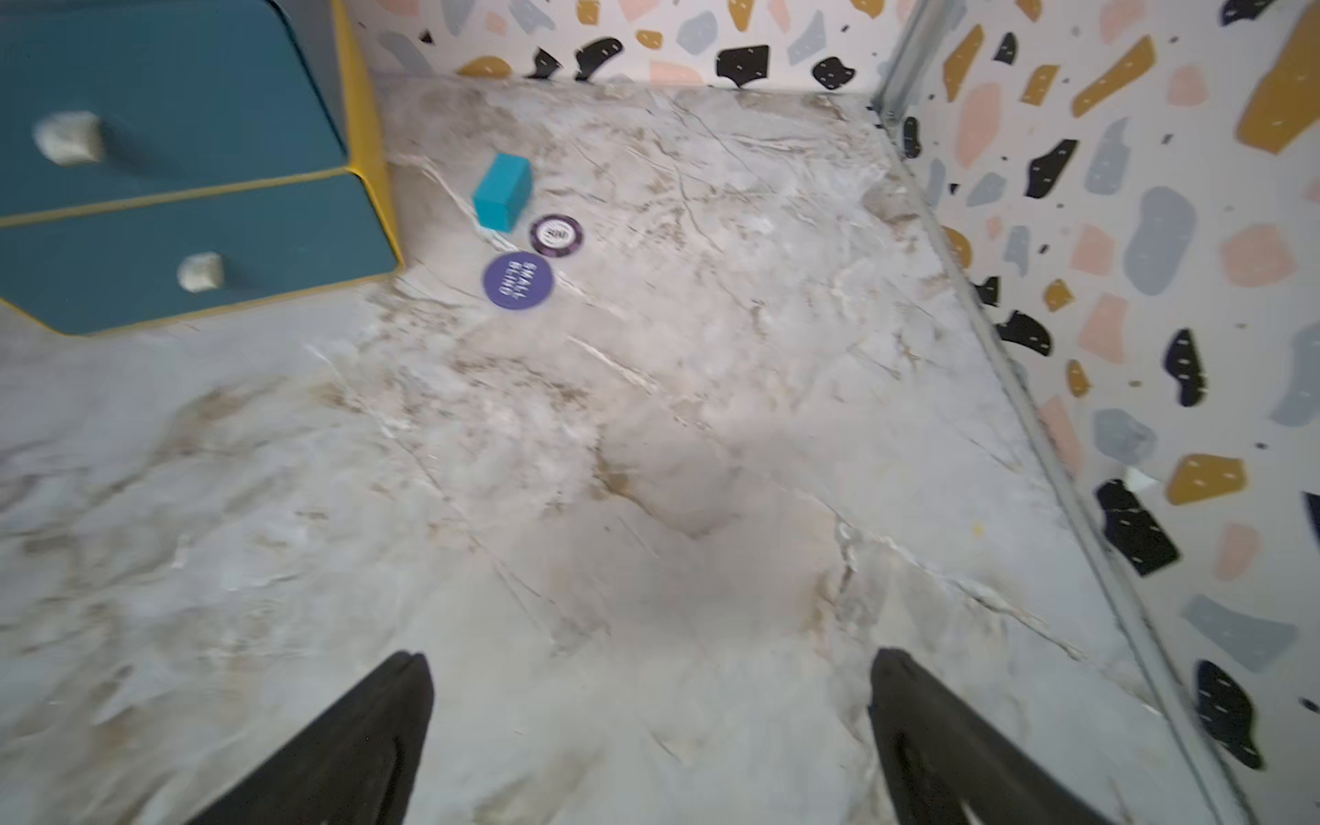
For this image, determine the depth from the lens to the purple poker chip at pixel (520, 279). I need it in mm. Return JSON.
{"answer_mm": 321}
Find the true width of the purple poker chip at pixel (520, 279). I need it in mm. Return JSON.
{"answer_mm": 47}
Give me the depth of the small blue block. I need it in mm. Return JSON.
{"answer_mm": 327}
